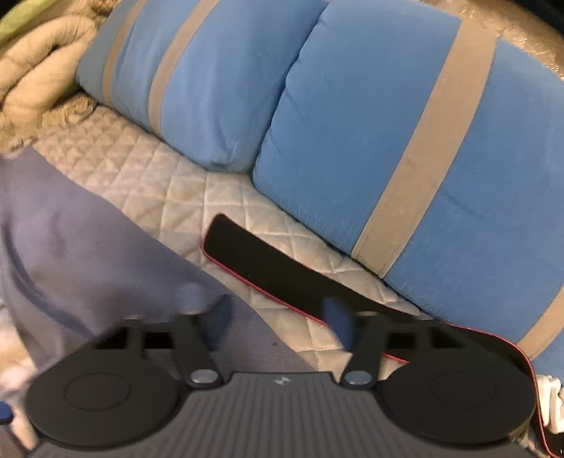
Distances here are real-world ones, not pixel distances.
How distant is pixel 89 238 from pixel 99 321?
9.0cm

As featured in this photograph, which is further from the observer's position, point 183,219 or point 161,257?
point 183,219

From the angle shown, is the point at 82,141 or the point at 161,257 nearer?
the point at 161,257

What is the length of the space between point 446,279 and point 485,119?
0.154 metres

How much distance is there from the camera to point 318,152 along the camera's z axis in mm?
257

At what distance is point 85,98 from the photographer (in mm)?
431

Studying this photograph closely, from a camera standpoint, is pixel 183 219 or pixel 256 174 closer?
pixel 183 219

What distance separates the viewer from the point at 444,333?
73mm

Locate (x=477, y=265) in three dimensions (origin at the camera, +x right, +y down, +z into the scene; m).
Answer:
(0.178, 0.025, 0.188)

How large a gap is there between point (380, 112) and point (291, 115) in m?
0.100

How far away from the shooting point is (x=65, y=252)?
178mm

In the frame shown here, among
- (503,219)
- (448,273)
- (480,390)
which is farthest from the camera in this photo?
(448,273)

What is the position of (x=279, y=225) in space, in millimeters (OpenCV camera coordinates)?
(-2, -14, 289)

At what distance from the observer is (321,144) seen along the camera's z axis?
0.253m

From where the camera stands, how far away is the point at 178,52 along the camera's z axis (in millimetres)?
305

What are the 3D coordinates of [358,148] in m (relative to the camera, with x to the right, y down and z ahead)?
(0.074, -0.086, 0.232)

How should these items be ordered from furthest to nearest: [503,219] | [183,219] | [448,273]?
[183,219] > [448,273] > [503,219]

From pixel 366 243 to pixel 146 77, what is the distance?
426 millimetres

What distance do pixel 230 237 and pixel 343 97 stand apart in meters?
0.181

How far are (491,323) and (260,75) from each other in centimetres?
38.5

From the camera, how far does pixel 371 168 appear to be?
229mm

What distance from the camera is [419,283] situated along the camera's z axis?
0.225m

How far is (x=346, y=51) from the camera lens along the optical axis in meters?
0.217
